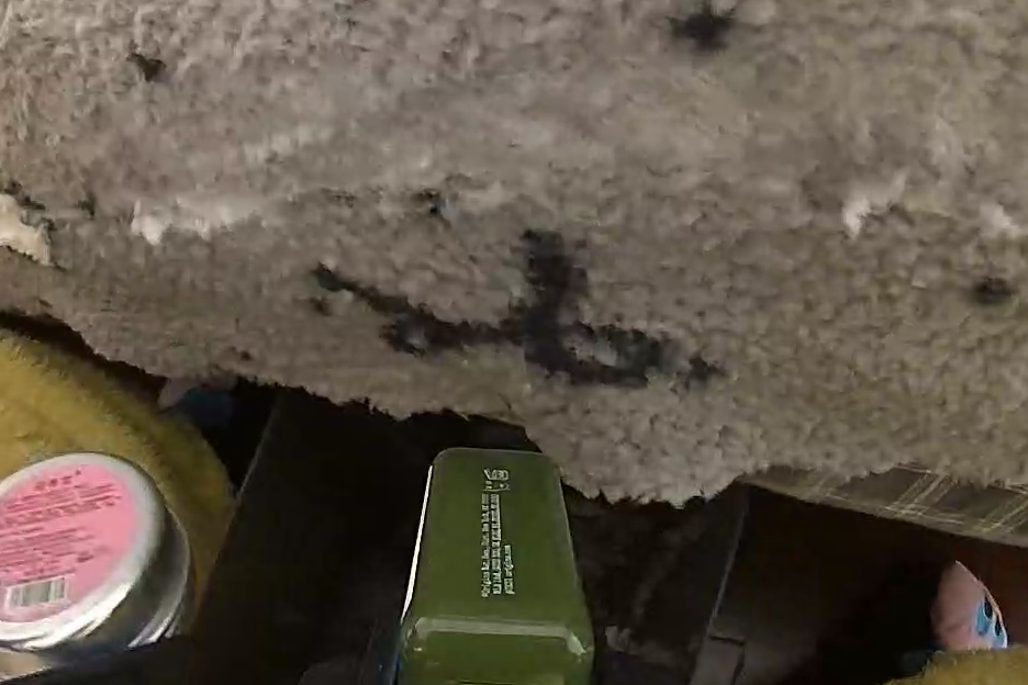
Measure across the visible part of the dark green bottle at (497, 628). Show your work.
Real span ≈ 2.5 cm
Endpoints: (403, 622), (592, 636)
Apparent span = √((592 - 403)² + (636 - 622)²) = 190 px
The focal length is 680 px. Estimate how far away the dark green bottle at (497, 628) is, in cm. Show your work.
Distance = focal length × real span / apparent span = 680 × 2.5 / 190 = 8.9 cm
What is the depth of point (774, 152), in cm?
8.3
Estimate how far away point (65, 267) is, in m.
0.189
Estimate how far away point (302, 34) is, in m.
0.089
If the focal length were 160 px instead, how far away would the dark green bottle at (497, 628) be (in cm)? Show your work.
Distance = focal length × real span / apparent span = 160 × 2.5 / 190 = 2.1 cm
